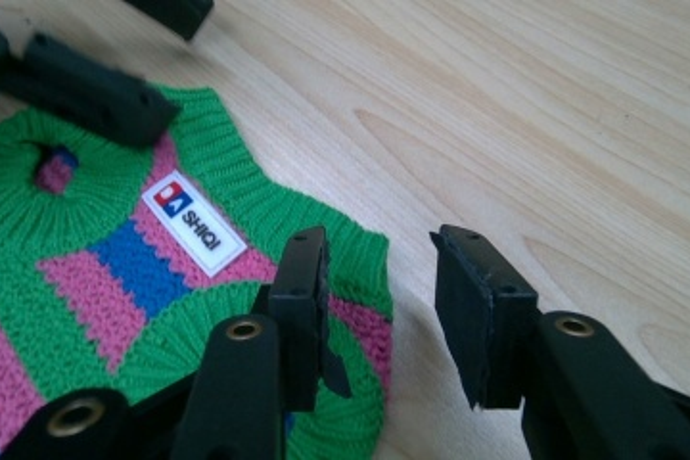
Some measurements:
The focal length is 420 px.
Relative to the striped knit garment at (85, 307), where is the small white label at (194, 225) along the camera's left/right, up/down and forward/back axes? Report lengths in cm. Use signs: + is right and up and forward. Return JSON.
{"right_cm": 2.8, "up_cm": 2.4, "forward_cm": 1.0}
Would the robot find the small white label narrow enough for its fingers, which open to 4 cm? Return JSON.
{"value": true}
